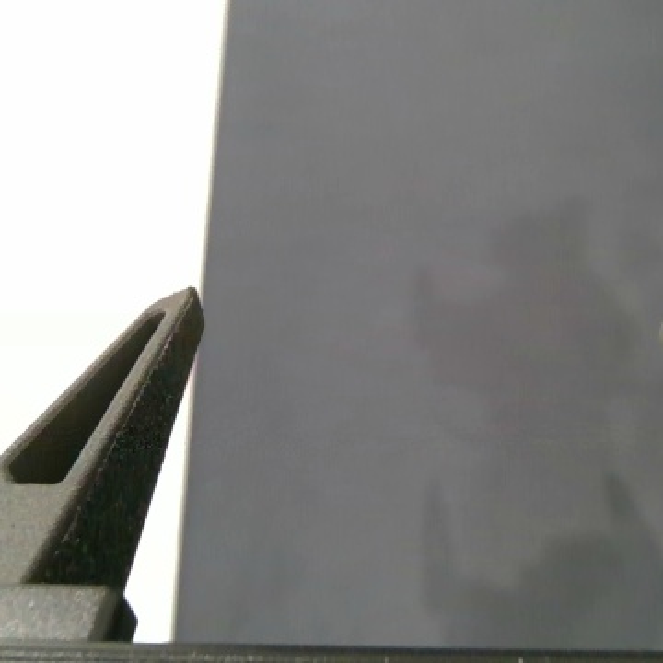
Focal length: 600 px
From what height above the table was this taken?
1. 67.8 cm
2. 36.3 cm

2

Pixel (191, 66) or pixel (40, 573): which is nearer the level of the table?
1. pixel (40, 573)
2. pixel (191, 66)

2

